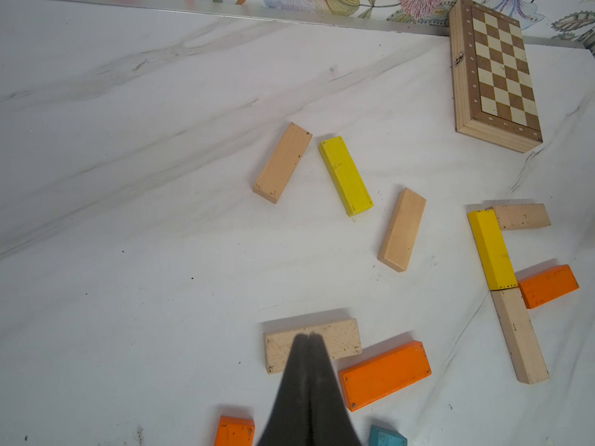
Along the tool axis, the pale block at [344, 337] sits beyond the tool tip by 10.9 centimetres.
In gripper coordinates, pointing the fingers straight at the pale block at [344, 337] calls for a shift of 3.4 centimetres to the right and 13.6 centimetres down.
